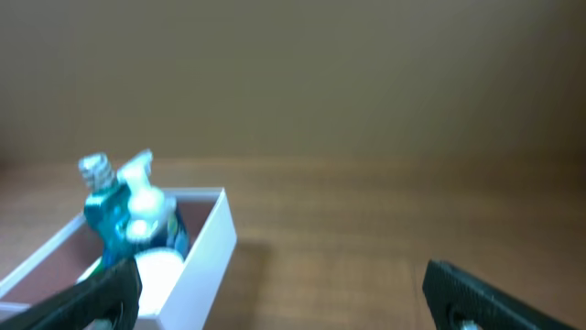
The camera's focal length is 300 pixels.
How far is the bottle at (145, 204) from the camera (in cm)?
34.9
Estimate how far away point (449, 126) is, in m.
0.58
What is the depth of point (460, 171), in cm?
55.2
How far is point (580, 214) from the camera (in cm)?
42.7
